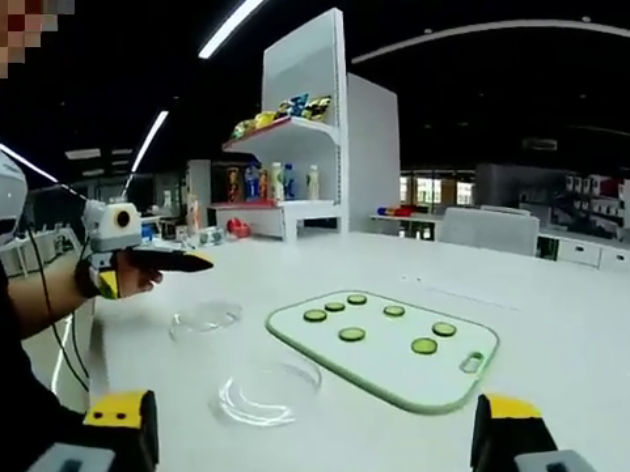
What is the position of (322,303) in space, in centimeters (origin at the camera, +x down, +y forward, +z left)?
(10.8, 43.2, -1.3)

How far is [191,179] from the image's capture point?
19.217 ft

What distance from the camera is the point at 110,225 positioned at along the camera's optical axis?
300mm

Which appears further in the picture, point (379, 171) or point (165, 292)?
point (379, 171)

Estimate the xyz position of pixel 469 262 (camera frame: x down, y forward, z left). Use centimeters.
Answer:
(6.7, 72.2, -45.6)

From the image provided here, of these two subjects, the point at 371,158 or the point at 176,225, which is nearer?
the point at 176,225

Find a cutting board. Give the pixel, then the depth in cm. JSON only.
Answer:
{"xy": [452, 390], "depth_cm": 20.0}

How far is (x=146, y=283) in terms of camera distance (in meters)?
0.364

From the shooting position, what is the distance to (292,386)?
0.759ft

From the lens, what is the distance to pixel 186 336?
1.066 ft

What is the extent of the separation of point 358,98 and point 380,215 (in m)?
1.457

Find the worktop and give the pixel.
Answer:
(611,382)

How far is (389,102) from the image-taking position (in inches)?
137.72

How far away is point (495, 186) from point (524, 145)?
3.447 ft

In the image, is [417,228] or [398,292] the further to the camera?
[417,228]

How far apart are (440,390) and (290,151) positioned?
1.475m

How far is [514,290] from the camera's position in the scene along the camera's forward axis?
1.504 feet

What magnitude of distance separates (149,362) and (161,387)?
0.057 meters

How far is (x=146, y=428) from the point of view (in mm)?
62
